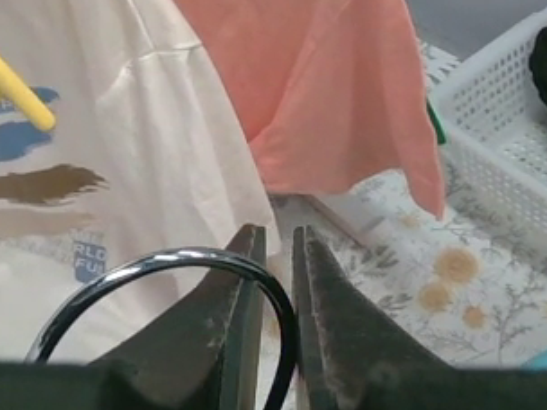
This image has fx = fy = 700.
farther of the point at 153,308 and the point at 391,49 = the point at 153,308
farther of the point at 135,193 and the point at 340,144 = the point at 340,144
farther of the point at 513,184 and the point at 330,225 = the point at 330,225
